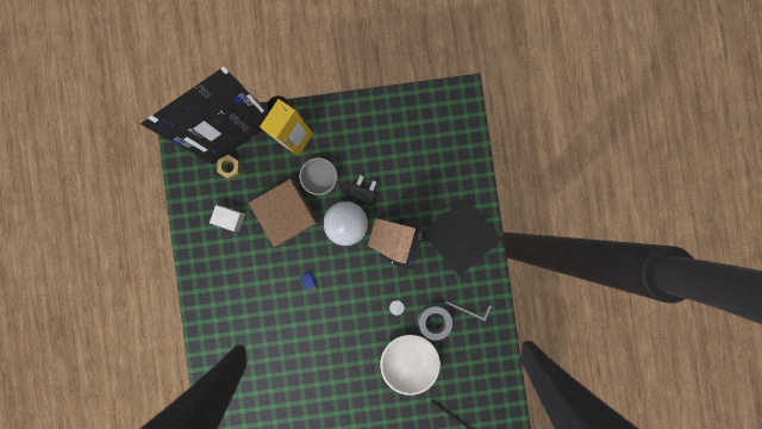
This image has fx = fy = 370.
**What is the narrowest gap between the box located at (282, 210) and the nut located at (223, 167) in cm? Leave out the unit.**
5.2

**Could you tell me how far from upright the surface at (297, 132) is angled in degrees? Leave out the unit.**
0

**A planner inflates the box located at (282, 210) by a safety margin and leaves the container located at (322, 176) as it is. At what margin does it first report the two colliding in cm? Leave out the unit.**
1.0

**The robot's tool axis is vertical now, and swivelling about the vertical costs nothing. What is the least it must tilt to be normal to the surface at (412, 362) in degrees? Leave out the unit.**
0

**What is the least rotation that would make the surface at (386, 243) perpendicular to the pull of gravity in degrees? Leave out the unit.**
73

